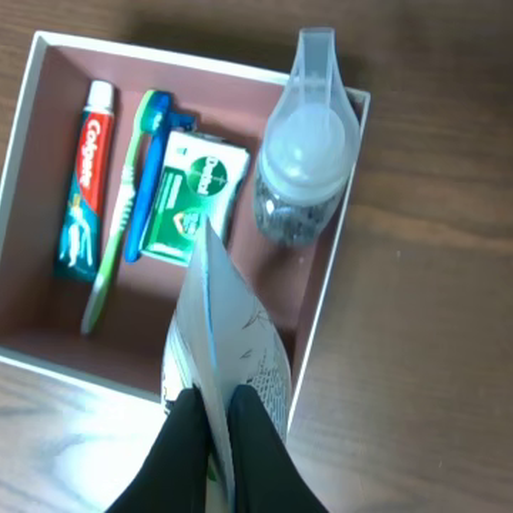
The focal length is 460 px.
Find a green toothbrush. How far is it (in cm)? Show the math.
Position in the image: (147, 113)
Opposite edges: (83, 334), (154, 92)
Apparent size = √((154 − 83)² + (334 − 92)²) = 252 px
Real size ≈ 18.2 cm
Distance = focal length × real size / apparent size = 460 × 18.2 / 252 = 33.2 cm
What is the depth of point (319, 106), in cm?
16.5
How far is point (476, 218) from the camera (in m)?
0.316
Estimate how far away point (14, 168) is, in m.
0.270
